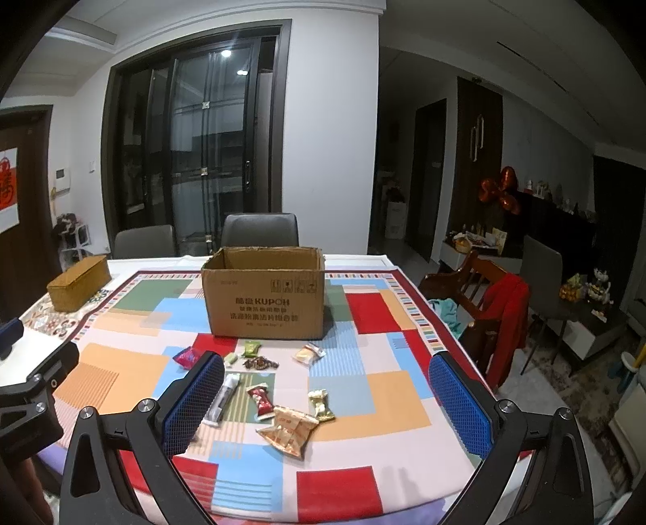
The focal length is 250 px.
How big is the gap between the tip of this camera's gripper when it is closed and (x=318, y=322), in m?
0.349

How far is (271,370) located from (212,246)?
1.599 meters

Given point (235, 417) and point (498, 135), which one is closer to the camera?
point (235, 417)

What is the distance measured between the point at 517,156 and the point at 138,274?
3.584m

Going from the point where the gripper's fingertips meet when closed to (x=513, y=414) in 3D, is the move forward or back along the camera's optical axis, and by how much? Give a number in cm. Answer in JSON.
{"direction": "back", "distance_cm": 7.4}

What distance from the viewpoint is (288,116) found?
131.5 centimetres

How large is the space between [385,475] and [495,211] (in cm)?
295.3

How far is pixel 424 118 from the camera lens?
8.943 ft

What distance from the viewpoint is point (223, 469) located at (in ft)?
0.757

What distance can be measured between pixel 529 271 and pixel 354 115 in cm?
147.6

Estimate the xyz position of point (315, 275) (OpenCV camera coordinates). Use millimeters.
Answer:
(-20, -5, 434)

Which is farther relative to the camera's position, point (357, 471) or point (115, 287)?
point (115, 287)

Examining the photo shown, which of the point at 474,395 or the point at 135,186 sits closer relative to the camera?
the point at 474,395

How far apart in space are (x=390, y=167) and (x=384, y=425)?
4165 millimetres

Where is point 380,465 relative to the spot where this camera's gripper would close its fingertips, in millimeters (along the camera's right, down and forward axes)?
(70, 208, 124)

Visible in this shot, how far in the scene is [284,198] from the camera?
1.542 m

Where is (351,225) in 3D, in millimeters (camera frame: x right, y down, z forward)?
(167, -353, 1659)

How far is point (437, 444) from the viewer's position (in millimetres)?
274

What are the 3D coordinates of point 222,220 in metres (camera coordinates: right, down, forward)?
(-0.767, -0.422, 1.690)

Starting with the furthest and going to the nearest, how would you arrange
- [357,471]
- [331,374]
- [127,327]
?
[127,327]
[331,374]
[357,471]

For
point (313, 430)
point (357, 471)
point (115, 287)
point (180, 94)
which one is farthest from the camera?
point (180, 94)

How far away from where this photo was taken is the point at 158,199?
1.581 meters

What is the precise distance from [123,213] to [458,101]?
347.8 cm

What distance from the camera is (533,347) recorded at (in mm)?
1164

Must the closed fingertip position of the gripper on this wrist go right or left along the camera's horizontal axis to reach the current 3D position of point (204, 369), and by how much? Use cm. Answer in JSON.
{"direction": "left", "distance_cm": 5.1}

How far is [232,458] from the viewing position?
9.80 inches

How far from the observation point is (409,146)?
324.1 centimetres
